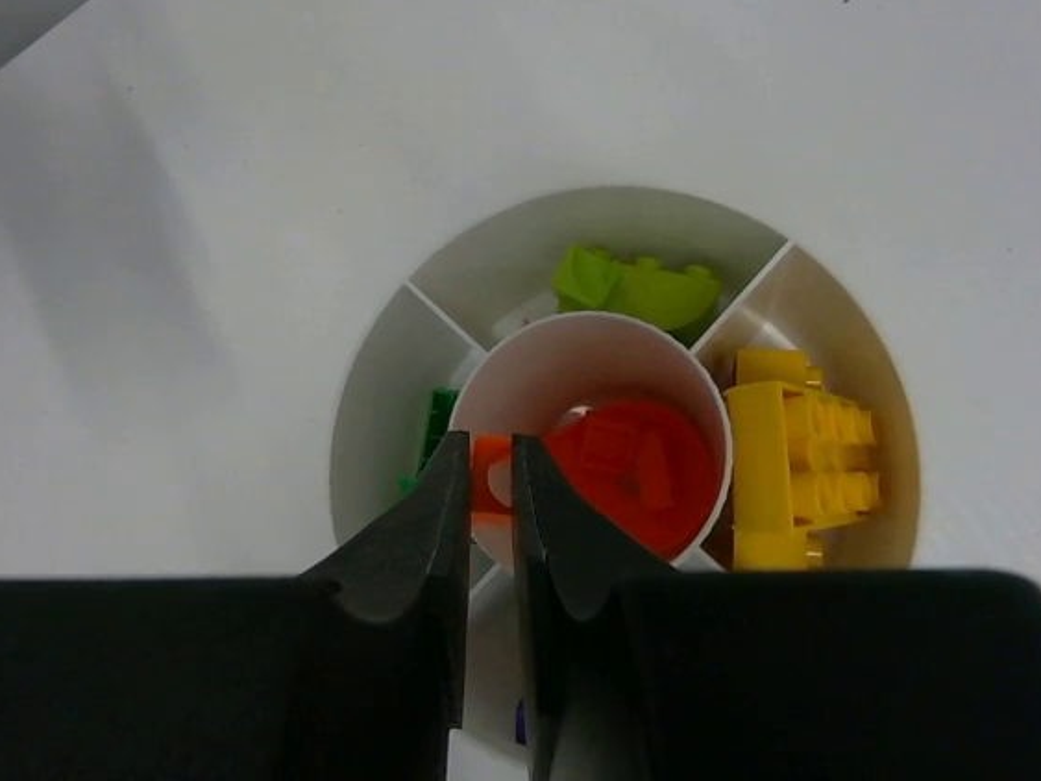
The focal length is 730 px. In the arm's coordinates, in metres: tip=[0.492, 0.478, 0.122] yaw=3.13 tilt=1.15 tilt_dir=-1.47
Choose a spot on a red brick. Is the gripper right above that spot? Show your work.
Red brick: pixel (640, 469)
Spot straight below the gripper: (491, 451)
Gap right in the image ~ 0.027 m
Gap up in the image ~ 0.001 m
Image right, in the arm's axes = (cos(yaw), sin(yaw)) = (cos(3.13), sin(3.13)) = (-1.000, 0.012)
Image up, in the arm's axes = (-sin(yaw), cos(yaw)) = (-0.012, -1.000)
Move = gap right * image right + gap up * image up = 0.027 * (-1.000, 0.012) + 0.001 * (-0.012, -1.000) = (-0.027, -0.001) m
New position = tip + move = (0.492, 0.478) + (-0.027, -0.001) = (0.465, 0.477) m
Distance to move = sqrt((-0.027)**2 + (-0.001)**2) = 0.027 m
Lined up (within 0.02 m)? 0.027 >= 0.02, so no
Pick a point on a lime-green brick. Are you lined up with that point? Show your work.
Lime-green brick: pixel (635, 285)
Spot straight below the gripper: (491, 451)
Gap right in the image ~ 0.027 m
Gap up in the image ~ 0.058 m
Image right, in the arm's axes = (cos(yaw), sin(yaw)) = (cos(3.13), sin(3.13)) = (-1.000, 0.012)
Image up, in the arm's axes = (-sin(yaw), cos(yaw)) = (-0.012, -1.000)
Move = gap right * image right + gap up * image up = 0.027 * (-1.000, 0.012) + 0.058 * (-0.012, -1.000) = (-0.028, -0.058) m
New position = tip + move = (0.492, 0.478) + (-0.028, -0.058) = (0.464, 0.420) m
Distance to move = sqrt((-0.028)**2 + (-0.058)**2) = 0.064 m
Lined up (within 0.02 m)? 0.064 >= 0.02, so no
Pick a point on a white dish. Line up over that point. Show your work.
White dish: pixel (385, 378)
Spot straight below the gripper: (491, 451)
Gap right in the image ~ -0.047 m
Gap up in the image ~ 0.031 m
Image right, in the arm's axes = (cos(yaw), sin(yaw)) = (cos(3.13), sin(3.13)) = (-1.000, 0.012)
Image up, in the arm's axes = (-sin(yaw), cos(yaw)) = (-0.012, -1.000)
Move = gap right * image right + gap up * image up = -0.047 * (-1.000, 0.012) + 0.031 * (-0.012, -1.000) = (0.047, -0.032) m
New position = tip + move = (0.492, 0.478) + (0.047, -0.032) = (0.539, 0.446) m
Distance to move = sqrt(0.047**2 + (-0.032)**2) = 0.057 m
Lined up before the move (within 0.02 m)? 0.057 >= 0.02, so no
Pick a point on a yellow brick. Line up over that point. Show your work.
Yellow brick: pixel (801, 458)
Spot straight below the gripper: (491, 451)
Gap right in the image ~ 0.062 m
Gap up in the image ~ -0.001 m
Image right, in the arm's axes = (cos(yaw), sin(yaw)) = (cos(3.13), sin(3.13)) = (-1.000, 0.012)
Image up, in the arm's axes = (-sin(yaw), cos(yaw)) = (-0.012, -1.000)
Move = gap right * image right + gap up * image up = 0.062 * (-1.000, 0.012) + (-0.001) * (-0.012, -1.000) = (-0.062, 0.002) m
New position = tip + move = (0.492, 0.478) + (-0.062, 0.002) = (0.430, 0.480) m
Distance to move = sqrt((-0.062)**2 + 0.002**2) = 0.062 m
Lined up before the move (within 0.02 m)? 0.062 >= 0.02, so no
